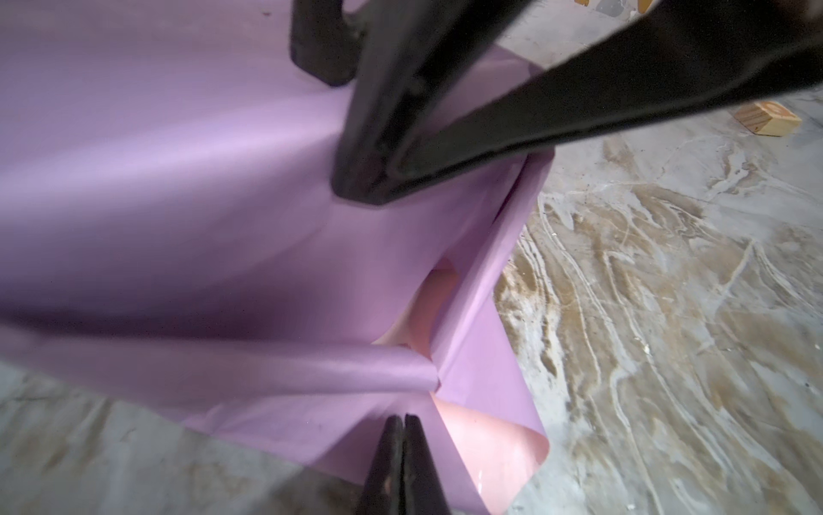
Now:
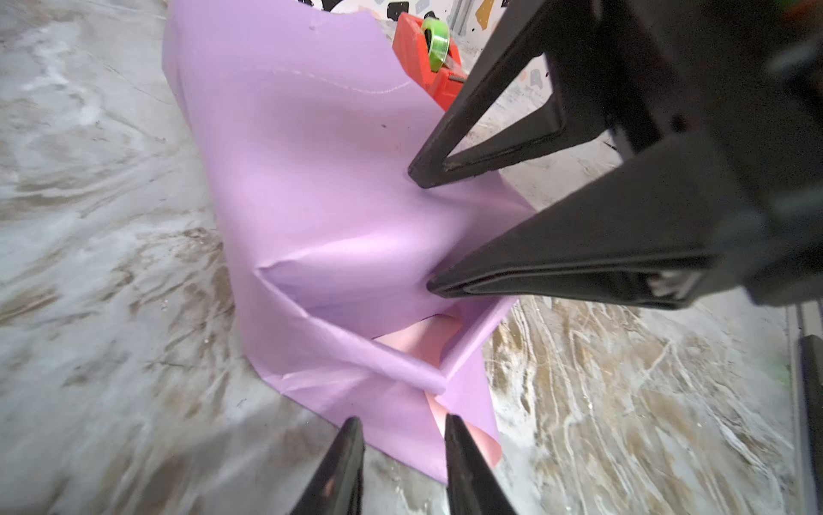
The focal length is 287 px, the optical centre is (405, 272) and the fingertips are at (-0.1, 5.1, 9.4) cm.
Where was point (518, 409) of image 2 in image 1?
[539, 373]
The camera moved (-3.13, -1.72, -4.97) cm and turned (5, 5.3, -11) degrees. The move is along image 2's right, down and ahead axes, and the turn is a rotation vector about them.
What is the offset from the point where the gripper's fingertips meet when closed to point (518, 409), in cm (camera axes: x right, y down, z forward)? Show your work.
In image 1: (539, 373)
Lens distortion: small
Without the rotation = (539, 373) rotated by (-5, -5.3, 11) degrees = (489, 419)
Parallax in x = 489 − 518 = -29 px
Pixels from centre = 489 − 405 = 84 px
Depth = (focal length × move right − pixels from centre × move ahead) ÷ parallax = (287 × (-3.13) − 84 × (-4.97)) ÷ (-29) = (-898.31 − (-417.48)) ÷ (-29) = -480.83 ÷ (-29) = 16.6 cm
Right of the camera ≈ 6.6 cm
Down from the camera ≈ 7.4 cm
Offset = (right, down, depth) − fingertips = (6.6, 7.4, 16.6) − (-0.1, 5.1, 9.4) = (6.7, 2.3, 7.2) cm
Between the fingers? no
